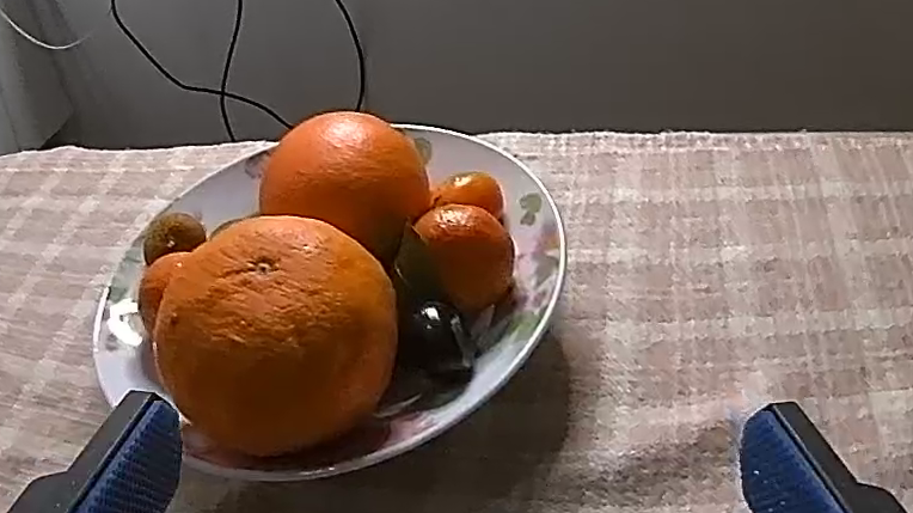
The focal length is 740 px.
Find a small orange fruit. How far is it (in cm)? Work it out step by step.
Position in the image: (473, 252)
Opposite edges: (448, 204), (495, 301)
Span in the image = sqrt((495 - 448)^2 + (301 - 204)^2) = 108 px
Physical span ≈ 3.5 cm
Depth = focal length * physical span / span in the image = 740 * 3.5 / 108 = 24.0 cm
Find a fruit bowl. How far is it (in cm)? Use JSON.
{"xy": [414, 415], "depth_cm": 21.4}
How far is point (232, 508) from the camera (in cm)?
22.0
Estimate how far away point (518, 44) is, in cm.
64.7
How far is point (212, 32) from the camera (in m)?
0.674
